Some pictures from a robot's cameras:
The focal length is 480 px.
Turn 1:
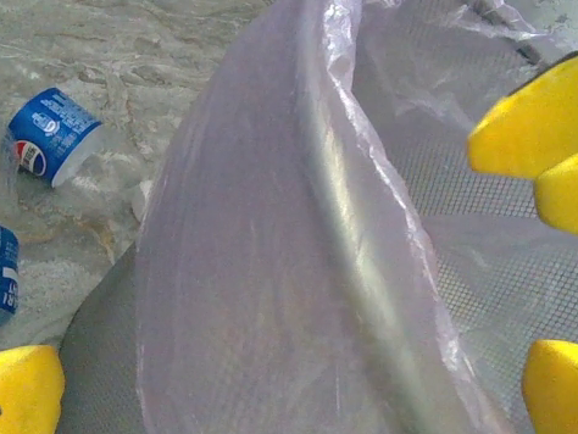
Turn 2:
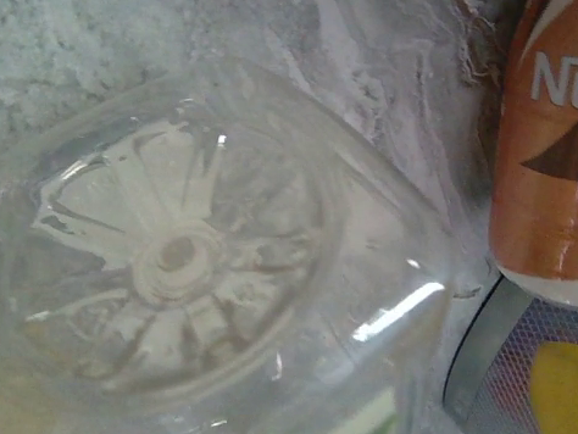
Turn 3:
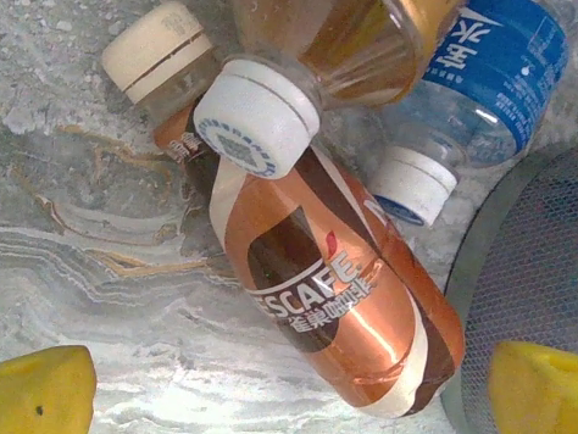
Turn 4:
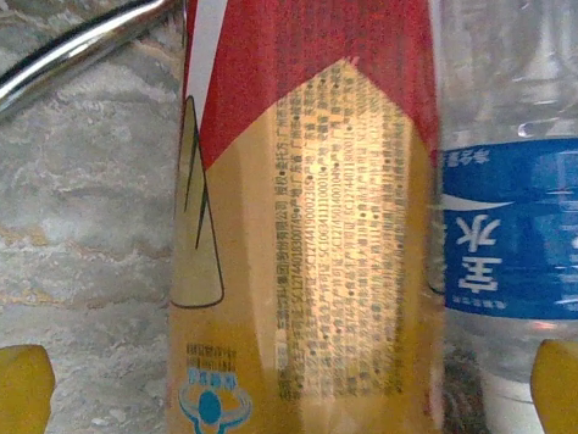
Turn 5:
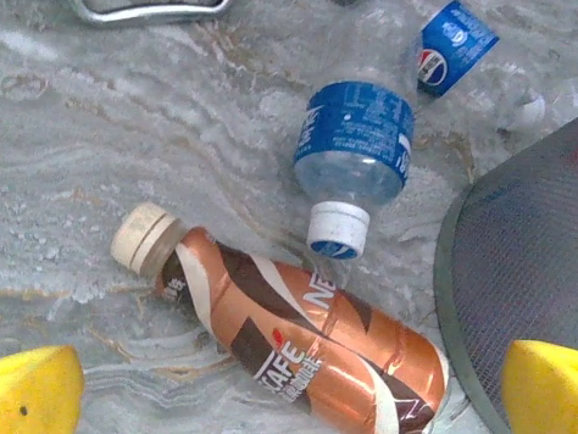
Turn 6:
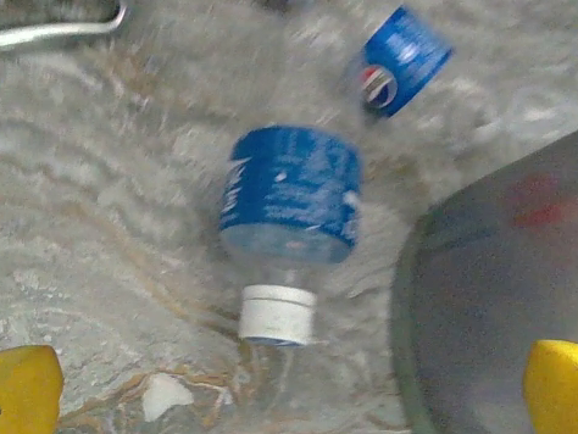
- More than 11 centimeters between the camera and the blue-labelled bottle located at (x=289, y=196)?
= yes
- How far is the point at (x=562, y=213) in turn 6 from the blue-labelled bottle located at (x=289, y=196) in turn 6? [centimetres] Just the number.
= 11.8
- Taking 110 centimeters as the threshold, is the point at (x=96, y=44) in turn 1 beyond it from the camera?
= no
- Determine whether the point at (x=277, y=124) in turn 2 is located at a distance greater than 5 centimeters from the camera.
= yes
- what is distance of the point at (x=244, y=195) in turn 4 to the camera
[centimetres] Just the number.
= 9.4
